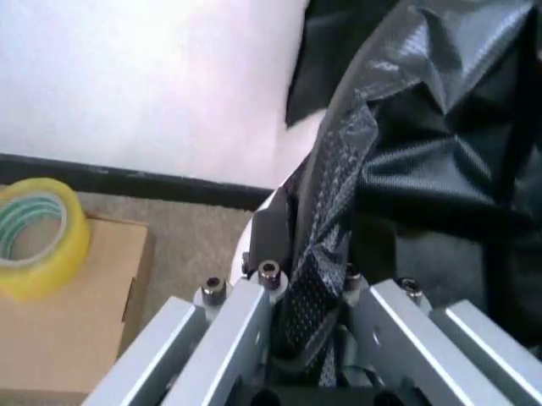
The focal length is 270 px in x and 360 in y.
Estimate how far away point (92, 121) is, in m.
0.407
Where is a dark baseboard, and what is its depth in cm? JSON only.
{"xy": [83, 178], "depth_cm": 47.0}
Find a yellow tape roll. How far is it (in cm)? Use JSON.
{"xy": [30, 200], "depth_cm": 36.3}
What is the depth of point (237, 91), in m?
0.390
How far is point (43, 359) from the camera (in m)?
0.327
